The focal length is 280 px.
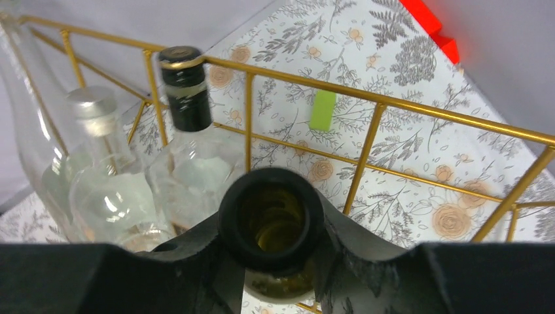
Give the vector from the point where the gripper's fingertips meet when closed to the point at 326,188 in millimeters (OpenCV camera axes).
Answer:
(60, 17, 212)

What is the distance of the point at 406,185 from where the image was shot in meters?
0.340

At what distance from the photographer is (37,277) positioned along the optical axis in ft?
0.103

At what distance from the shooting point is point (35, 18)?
0.235 meters

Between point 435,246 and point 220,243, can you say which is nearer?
point 435,246

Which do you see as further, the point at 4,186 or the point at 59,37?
the point at 4,186

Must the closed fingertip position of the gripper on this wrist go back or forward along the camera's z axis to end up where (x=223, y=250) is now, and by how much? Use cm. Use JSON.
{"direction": "back", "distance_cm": 6.4}

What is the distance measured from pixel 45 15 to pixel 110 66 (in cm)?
9.6

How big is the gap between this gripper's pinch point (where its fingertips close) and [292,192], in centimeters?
3.6

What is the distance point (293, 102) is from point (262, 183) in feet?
0.939

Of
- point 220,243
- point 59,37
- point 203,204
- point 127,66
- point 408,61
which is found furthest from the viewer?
point 127,66

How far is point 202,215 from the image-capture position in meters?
0.230

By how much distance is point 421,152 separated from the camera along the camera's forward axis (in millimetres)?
340

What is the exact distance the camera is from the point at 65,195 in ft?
0.945

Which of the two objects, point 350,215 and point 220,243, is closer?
point 220,243

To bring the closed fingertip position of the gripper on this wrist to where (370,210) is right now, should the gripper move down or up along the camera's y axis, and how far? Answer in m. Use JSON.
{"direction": "down", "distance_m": 0.044}

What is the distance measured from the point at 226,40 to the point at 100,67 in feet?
0.576

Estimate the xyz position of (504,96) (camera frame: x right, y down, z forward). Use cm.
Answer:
(27.2, -7.7, 33.9)

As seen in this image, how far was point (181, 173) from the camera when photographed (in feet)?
0.710

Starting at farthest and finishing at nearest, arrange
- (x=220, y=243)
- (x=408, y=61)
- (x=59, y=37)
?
(x=408, y=61) > (x=59, y=37) > (x=220, y=243)

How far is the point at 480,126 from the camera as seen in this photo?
0.147m

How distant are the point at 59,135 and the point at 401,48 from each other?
398mm

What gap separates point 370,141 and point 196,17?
32.2 centimetres

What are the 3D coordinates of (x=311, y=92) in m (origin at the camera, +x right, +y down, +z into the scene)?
(0.041, -0.091, 0.379)

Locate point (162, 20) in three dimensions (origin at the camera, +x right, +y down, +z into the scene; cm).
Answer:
(-14.8, -17.6, 35.3)

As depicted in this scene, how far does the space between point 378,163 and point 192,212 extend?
0.230 metres

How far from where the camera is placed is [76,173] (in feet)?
0.921
